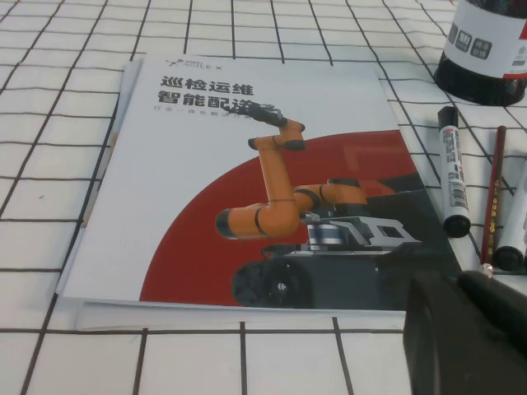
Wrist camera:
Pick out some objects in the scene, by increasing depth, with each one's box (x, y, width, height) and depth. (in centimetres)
white marker pen: [493, 162, 34, 109], 29.1 cm
dark red pencil: [480, 126, 26, 147], 30.5 cm
white marker pen: [438, 106, 33, 132], 30.7 cm
black and white bottle: [435, 0, 92, 106], 42.6 cm

